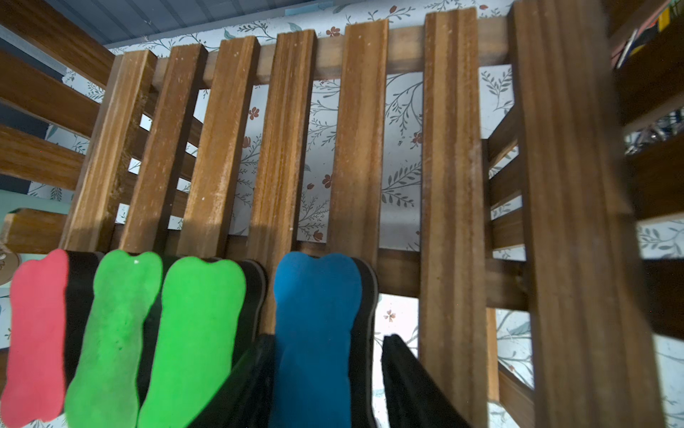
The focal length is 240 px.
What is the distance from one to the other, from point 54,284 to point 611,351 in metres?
0.232

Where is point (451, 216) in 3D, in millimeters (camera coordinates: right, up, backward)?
(51, -3, -100)

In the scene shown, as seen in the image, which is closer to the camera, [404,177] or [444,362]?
[444,362]

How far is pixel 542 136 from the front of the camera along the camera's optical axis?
9.9cm

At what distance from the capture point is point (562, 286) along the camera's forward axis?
0.286 feet

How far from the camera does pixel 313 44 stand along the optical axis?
0.137 meters

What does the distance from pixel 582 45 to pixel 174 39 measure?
49.7 centimetres

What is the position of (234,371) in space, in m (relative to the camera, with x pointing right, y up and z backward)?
(-0.030, -0.046, -0.074)

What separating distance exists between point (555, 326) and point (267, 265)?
0.115m

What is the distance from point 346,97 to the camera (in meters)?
0.123

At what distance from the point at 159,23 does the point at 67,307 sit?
473 mm

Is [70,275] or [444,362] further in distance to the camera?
[70,275]

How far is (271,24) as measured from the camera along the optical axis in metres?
0.346

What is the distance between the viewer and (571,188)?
0.093 metres

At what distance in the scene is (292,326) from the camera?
0.280 feet

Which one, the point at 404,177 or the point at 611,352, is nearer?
the point at 611,352

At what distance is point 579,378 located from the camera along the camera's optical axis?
0.081 metres
